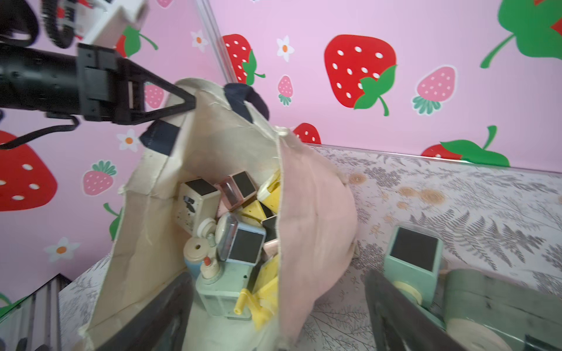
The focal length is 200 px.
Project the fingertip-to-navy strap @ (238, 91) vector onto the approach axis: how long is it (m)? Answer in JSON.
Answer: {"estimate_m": 0.135}
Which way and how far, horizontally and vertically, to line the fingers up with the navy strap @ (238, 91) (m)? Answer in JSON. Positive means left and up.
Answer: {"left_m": 0.038, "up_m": 0.068}
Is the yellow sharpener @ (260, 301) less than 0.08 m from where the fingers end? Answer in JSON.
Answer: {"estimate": false}
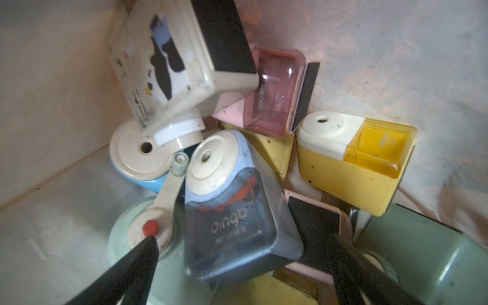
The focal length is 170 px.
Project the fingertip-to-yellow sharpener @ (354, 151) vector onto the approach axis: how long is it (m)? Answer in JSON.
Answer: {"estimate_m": 0.050}
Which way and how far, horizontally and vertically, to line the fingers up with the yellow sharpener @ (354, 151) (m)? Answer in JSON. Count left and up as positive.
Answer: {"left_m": -0.083, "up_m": 0.030}
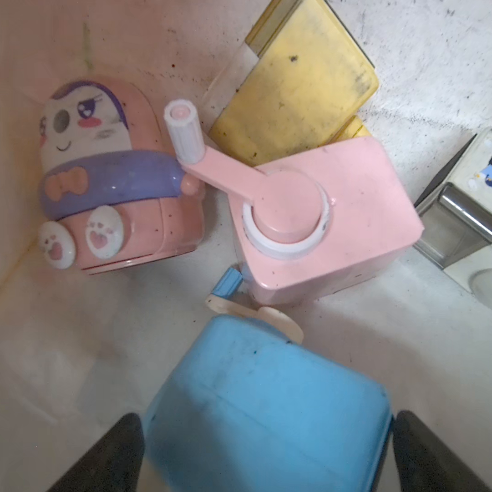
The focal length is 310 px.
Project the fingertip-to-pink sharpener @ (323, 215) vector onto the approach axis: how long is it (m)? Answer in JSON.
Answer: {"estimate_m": 0.058}
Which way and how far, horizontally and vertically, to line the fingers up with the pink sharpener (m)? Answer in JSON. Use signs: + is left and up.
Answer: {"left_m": -0.023, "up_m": 0.047}
